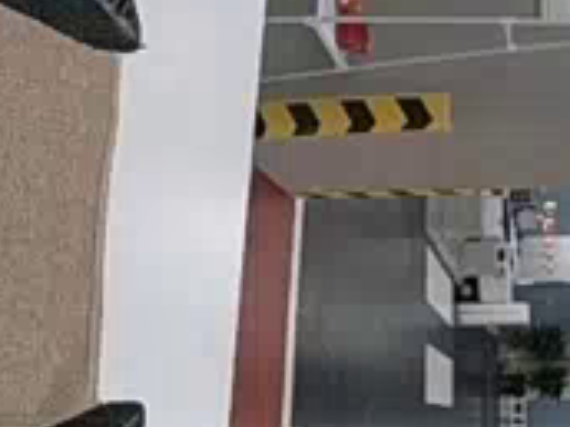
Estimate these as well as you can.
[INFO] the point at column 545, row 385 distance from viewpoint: 12537 mm
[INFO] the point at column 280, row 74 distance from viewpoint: 2475 mm
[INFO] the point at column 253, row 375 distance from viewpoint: 2820 mm
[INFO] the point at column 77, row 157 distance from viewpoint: 443 mm
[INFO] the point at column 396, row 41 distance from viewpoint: 2381 mm
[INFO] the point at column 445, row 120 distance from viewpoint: 2284 mm
